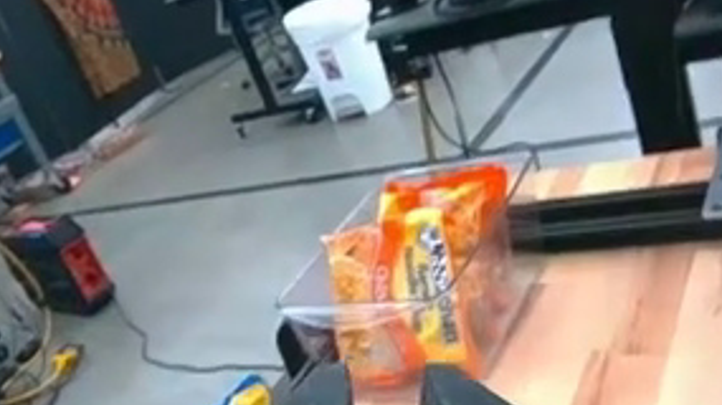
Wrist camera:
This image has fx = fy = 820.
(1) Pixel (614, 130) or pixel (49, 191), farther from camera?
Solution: Pixel (49, 191).
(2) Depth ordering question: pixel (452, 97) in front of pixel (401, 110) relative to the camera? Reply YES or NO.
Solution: YES.
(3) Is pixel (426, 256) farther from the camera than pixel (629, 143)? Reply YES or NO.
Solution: NO.
